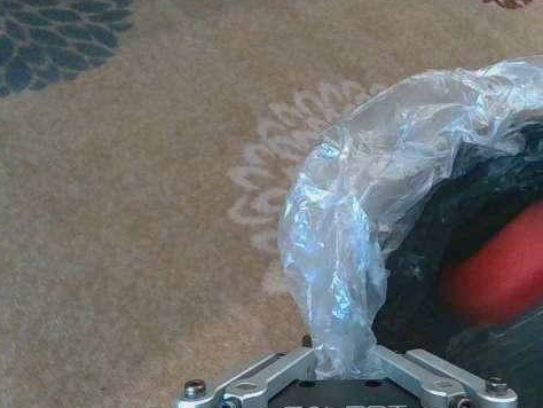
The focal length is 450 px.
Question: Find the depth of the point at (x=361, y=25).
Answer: about 31.8 inches

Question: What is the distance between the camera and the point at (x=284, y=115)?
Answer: about 25.9 inches

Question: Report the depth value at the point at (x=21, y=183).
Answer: about 21.0 inches

